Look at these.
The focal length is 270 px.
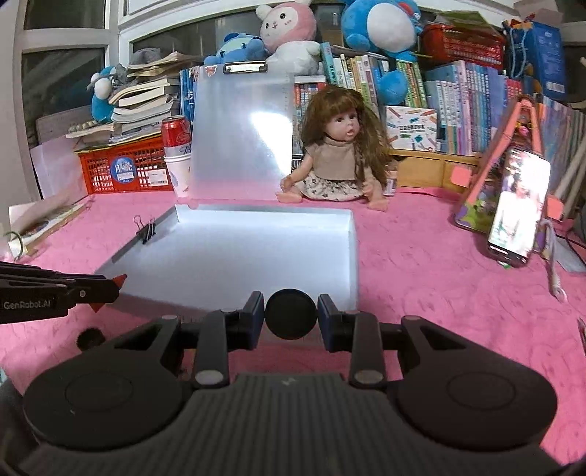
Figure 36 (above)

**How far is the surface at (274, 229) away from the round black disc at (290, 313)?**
27.7 cm

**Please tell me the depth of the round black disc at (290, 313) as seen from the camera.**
14.4 cm

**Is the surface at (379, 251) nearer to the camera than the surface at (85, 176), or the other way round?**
the surface at (379, 251)

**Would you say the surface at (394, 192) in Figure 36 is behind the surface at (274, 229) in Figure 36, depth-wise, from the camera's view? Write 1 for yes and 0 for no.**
1

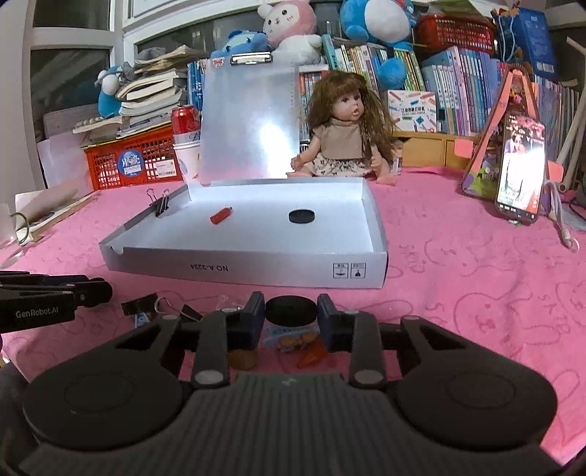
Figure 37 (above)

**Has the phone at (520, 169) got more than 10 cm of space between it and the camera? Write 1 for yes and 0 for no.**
1

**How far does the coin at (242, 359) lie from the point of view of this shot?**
15.1 cm

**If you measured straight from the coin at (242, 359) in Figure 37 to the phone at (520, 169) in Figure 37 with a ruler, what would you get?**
43.6 cm

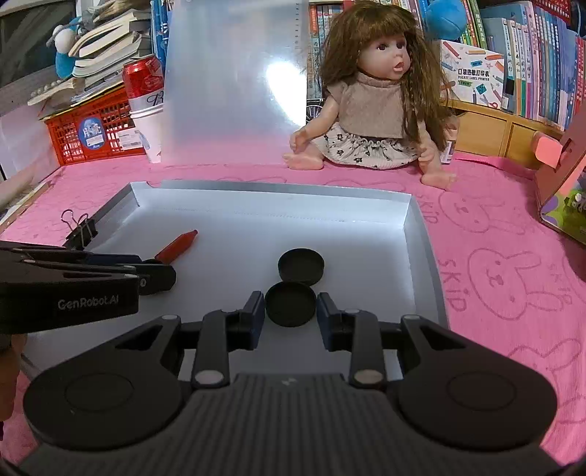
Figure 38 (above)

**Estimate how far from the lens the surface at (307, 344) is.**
15.2 cm

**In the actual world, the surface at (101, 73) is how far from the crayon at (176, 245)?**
43.7 cm

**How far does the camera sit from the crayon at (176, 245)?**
21.6 cm

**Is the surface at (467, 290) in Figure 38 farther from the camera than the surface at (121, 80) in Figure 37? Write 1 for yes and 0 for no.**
0

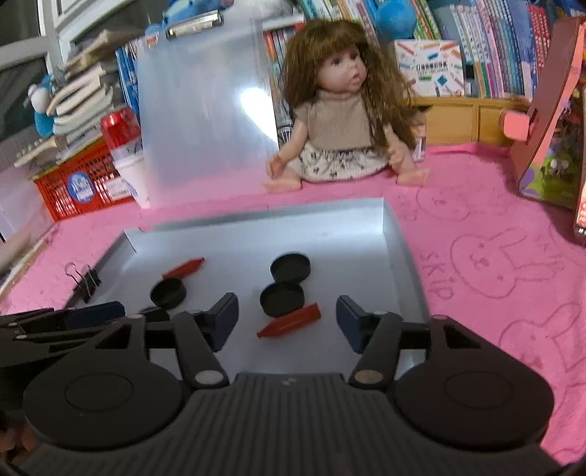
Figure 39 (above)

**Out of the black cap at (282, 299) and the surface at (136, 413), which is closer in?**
the surface at (136, 413)

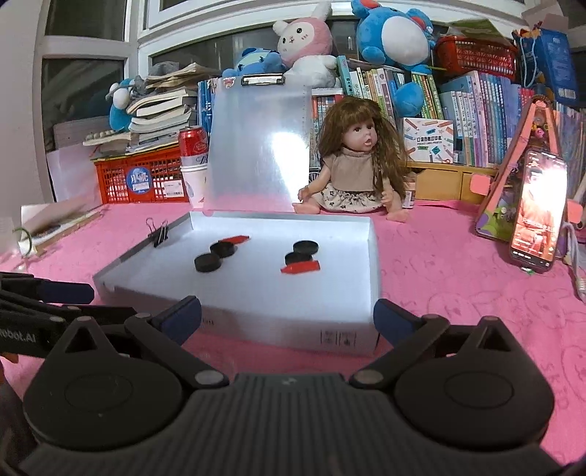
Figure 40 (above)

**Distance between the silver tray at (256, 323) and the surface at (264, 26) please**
83.8 cm

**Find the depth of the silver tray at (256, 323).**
20.3 cm

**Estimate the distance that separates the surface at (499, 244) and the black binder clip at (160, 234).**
52.6 cm

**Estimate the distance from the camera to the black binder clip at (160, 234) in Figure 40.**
36.4 cm

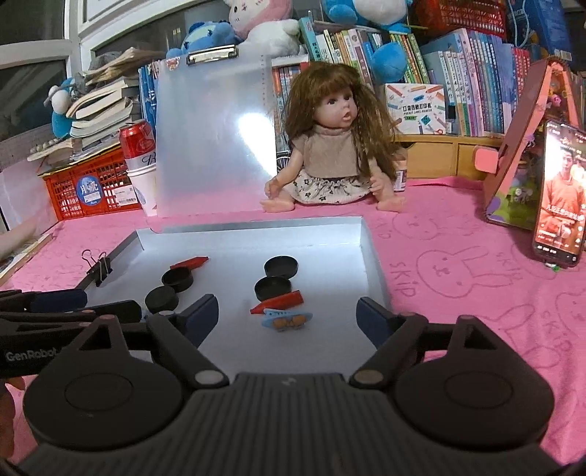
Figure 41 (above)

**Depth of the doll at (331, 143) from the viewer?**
39.5 cm

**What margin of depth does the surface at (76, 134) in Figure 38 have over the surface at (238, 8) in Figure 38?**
16.1 cm

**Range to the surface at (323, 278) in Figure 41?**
25.7 cm

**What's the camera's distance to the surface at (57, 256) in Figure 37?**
31.1 cm

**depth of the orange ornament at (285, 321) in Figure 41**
20.1 cm

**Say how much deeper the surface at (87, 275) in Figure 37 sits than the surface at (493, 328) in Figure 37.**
10.5 cm

